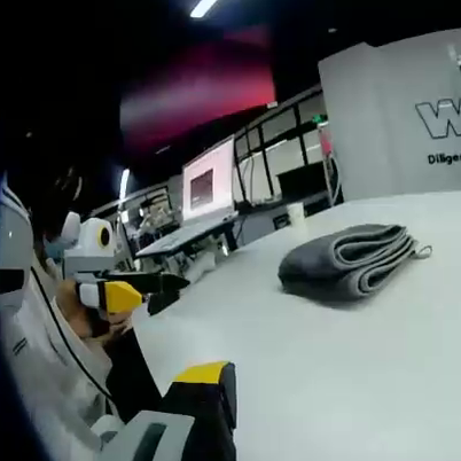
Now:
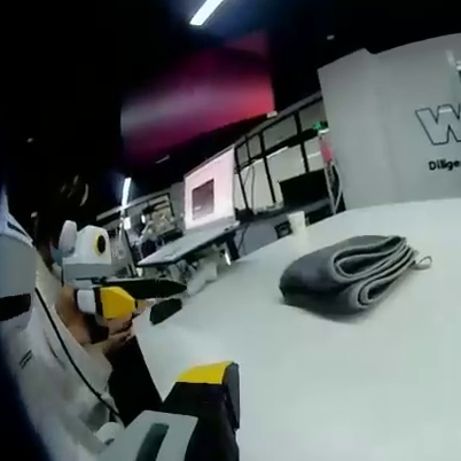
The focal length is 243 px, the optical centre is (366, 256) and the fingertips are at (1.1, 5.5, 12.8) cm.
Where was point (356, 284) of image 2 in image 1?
[356, 272]
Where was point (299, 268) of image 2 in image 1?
[299, 256]
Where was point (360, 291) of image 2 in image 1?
[360, 279]
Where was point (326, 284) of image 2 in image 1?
[326, 271]
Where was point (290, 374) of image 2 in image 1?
[290, 363]
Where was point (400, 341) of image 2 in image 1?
[401, 328]
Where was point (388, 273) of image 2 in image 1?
[388, 261]
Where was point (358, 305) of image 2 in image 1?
[358, 293]
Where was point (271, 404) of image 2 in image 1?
[270, 394]
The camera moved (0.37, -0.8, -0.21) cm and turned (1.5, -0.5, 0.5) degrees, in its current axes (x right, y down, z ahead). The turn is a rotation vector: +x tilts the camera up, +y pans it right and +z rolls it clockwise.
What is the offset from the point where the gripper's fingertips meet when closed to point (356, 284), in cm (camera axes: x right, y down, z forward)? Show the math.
Same point in image 1: (356, 272)
Lens distortion: small
Without the rotation = (356, 272) rotated by (-1.5, 0.5, -0.5) degrees = (358, 278)
Shift in y = 278 - 284 = -6 px, too small to triangulate
Depth ~ 30.9 cm
Right of the camera = (x - centre x) * depth / focal length = (356 - 366) * 30.9 / 243 = -1.3 cm
Down from the camera = (y - centre y) * depth / focal length = (284 - 256) * 30.9 / 243 = 3.6 cm
Offset = (right, down, depth) - fingertips = (-1.3, 3.6, 30.9) - (1.1, 5.5, 12.8) = (-2.4, -1.9, 18.1) cm
Between the fingers? no
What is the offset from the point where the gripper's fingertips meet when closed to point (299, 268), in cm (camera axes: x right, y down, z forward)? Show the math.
Same point in image 1: (299, 256)
Lens distortion: small
Without the rotation = (299, 256) rotated by (-1.5, 0.5, -0.5) degrees = (301, 263)
Shift in y = 263 - 268 = -5 px, too small to triangulate
Depth ~ 35.6 cm
Right of the camera ~ -10.0 cm
Down from the camera ~ 1.9 cm
Offset = (right, down, depth) - fingertips = (-10.0, 1.9, 35.6) - (1.1, 5.5, 12.8) = (-11.1, -3.6, 22.8) cm
Between the fingers? no
